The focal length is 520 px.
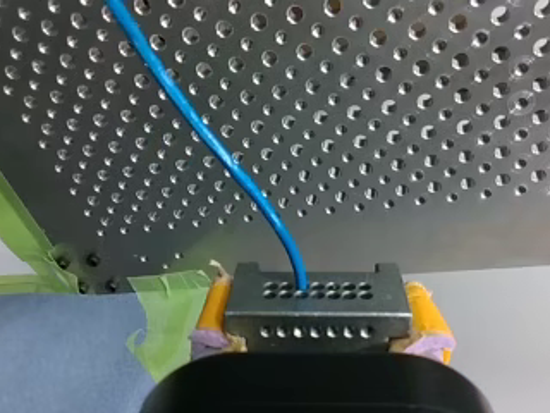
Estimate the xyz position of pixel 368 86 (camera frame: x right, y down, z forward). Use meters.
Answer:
(0.052, -0.067, 0.287)

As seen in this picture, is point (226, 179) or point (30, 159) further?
point (30, 159)

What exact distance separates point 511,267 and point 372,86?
16.6 cm

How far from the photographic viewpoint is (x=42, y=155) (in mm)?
368

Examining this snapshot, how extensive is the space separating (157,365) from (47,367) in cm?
27.8

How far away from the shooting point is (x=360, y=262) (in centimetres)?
37.4

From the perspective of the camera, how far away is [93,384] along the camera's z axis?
2.018 feet

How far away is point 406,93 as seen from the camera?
0.286 metres

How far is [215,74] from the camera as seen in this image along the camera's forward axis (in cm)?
30.2

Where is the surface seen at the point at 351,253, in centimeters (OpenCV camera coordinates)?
(5.5, 3.4, 37.1)

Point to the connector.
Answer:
(315, 298)

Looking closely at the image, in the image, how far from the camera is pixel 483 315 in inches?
15.39

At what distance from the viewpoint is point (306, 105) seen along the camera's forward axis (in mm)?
302

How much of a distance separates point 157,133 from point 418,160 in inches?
6.47

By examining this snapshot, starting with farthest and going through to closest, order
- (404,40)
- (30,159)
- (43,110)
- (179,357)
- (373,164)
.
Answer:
(179,357) → (30,159) → (43,110) → (373,164) → (404,40)

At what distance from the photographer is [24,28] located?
30.8 cm

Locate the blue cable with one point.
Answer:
[212, 141]

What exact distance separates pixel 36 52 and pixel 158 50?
75 millimetres

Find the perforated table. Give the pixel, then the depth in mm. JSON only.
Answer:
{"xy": [478, 110], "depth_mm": 284}

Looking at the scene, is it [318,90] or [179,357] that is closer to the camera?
[318,90]
